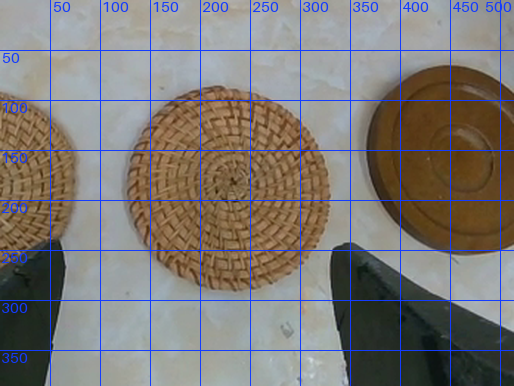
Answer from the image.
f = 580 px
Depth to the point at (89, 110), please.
0.292 m
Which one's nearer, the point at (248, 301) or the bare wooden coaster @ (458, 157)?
The point at (248, 301)
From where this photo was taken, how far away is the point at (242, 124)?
0.310 m
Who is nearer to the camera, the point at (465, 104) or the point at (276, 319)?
The point at (276, 319)
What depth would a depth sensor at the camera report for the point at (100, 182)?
0.286 m
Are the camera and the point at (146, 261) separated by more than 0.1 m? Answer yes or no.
Yes
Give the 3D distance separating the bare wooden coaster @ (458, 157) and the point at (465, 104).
0.033 m
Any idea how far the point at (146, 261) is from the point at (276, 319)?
0.072 m
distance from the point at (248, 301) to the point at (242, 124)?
0.092 m
